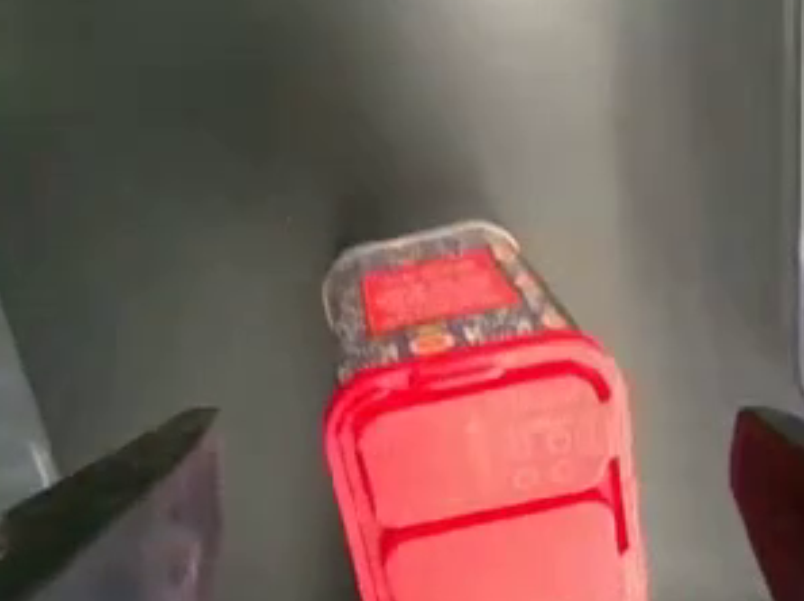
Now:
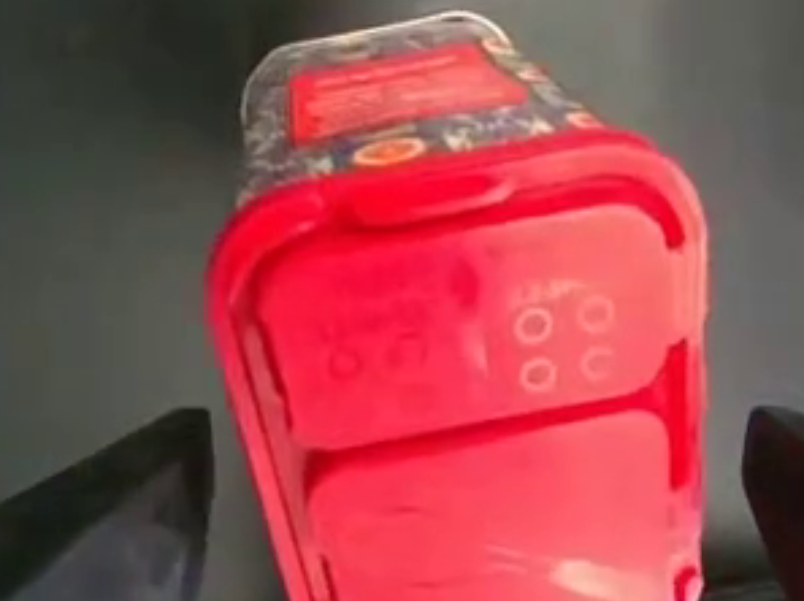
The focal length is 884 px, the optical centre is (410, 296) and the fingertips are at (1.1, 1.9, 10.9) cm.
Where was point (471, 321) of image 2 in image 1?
[482, 447]
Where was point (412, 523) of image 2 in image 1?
[452, 577]
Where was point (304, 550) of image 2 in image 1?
[380, 595]
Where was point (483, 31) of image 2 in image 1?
[494, 238]
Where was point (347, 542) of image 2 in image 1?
[410, 590]
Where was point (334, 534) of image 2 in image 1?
[401, 585]
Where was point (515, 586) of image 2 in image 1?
out of view
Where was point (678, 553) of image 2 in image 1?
[628, 599]
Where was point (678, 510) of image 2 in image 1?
[625, 569]
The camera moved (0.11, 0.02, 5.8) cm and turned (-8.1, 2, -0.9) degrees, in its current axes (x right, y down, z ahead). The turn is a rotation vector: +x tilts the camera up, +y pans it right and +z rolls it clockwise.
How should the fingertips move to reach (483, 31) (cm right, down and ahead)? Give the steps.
Same point in image 1: (494, 238)
Lens distortion: small
With the camera's turn undone = (494, 238) rotated by (8.1, -2, 0.9) degrees = (466, 112)
Disparity in y = 112 − 31 = 81 px
Pixels from centre = 112 − 296 = -184 px
Depth = (focal length × move down − pixels from centre × move ahead) / disparity = (884 × 0.02 − (-184) × 5.8) / 81 = (17.68 − (-1067.2)) / 81 = 1084.88 / 81 = 13.4 cm
Right of the camera = (x − centre x) × depth / focal length = (483 − 410) × 13.4 / 884 = 1.1 cm
Down from the camera = (y − centre y) × depth / focal length = (31 − 296) × 13.4 / 884 = -4.0 cm
Offset = (right, down, depth) − fingertips = (1.1, -4.0, 13.4) − (1.1, 1.9, 10.9) = (0.0, -5.9, 2.5) cm
Would the fingertips close on that exact spot? no
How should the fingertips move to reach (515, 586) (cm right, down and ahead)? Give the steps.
Same point in image 1: out of view, so can't triangulate
Depth ≈ 9.5 cm
Right of the camera = (x − centre x) × depth / focal length = (515 − 410) × 9.5 / 884 = 1.1 cm
Down from the camera = (y − centre y) × depth / focal length = (586 − 296) × 9.5 / 884 = 3.1 cm
Offset = (right, down, depth) − fingertips = (1.1, 3.1, 9.5) − (1.1, 1.9, 10.9) = (0.0, 1.2, -1.4) cm
Would the fingertips close on that exact spot? yes
